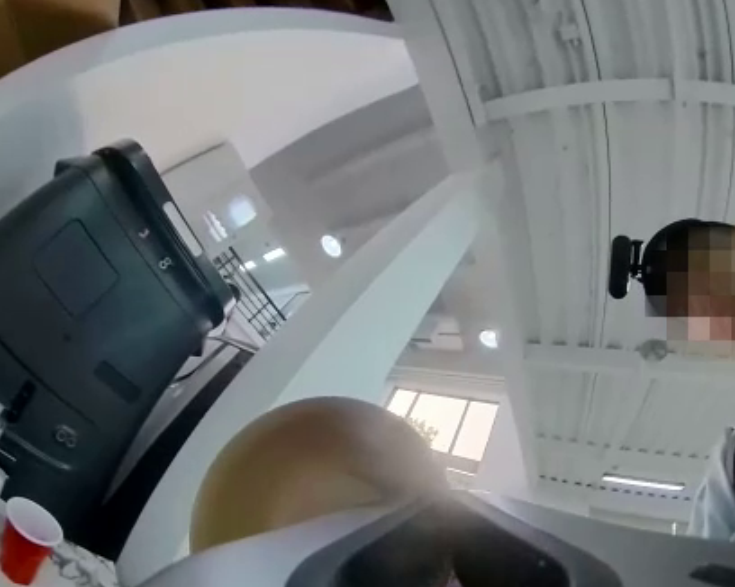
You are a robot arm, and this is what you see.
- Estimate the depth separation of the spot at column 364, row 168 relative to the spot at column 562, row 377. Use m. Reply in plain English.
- The extra depth of the spot at column 364, row 168 over the spot at column 562, row 377 is 1.42 m.
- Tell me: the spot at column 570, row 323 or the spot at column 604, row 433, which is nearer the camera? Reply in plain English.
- Looking at the spot at column 570, row 323 and the spot at column 604, row 433, what sits nearer the lens is the spot at column 570, row 323.
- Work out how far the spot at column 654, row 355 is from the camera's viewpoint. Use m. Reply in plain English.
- The spot at column 654, row 355 sits 1.10 m from the camera.
